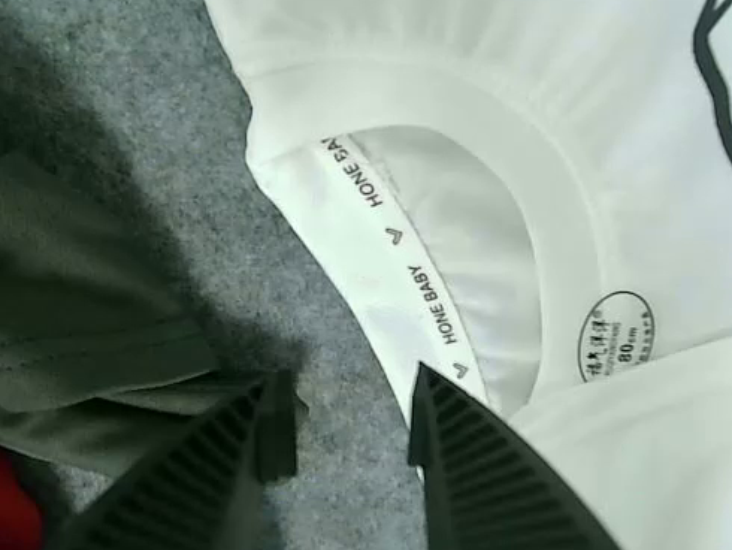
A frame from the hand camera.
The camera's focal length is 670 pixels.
- hey which is further back, the surface at x=705, y=507 or the surface at x=661, y=41
- the surface at x=705, y=507
- whats closer to the camera the surface at x=465, y=354 or the surface at x=280, y=65
- the surface at x=280, y=65
- Tell me how far into the scene the surface at x=680, y=432 sits, measured from the camera.
- 22.0 cm
